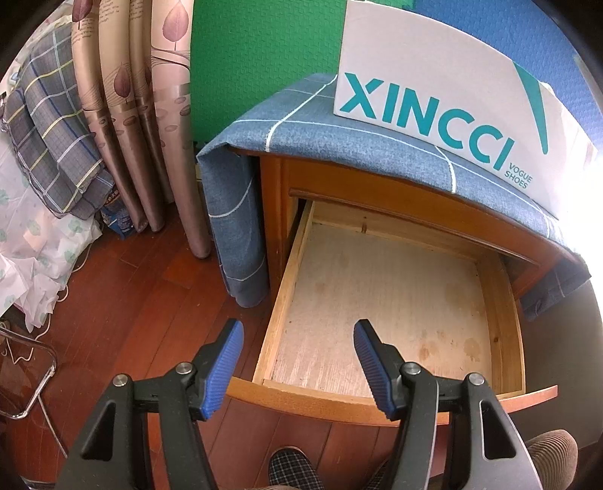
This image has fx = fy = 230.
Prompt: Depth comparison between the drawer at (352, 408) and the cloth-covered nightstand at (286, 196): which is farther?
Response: The cloth-covered nightstand is the more distant one.

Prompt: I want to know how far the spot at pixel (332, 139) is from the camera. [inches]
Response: Close to 5.1in.

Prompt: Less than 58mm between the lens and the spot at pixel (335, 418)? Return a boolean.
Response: False

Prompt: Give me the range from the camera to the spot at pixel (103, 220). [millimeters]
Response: Maybe 630mm.

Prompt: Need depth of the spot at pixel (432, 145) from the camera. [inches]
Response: About 6.2in from the camera.

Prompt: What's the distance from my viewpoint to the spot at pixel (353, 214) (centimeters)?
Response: It's 36.9cm away.

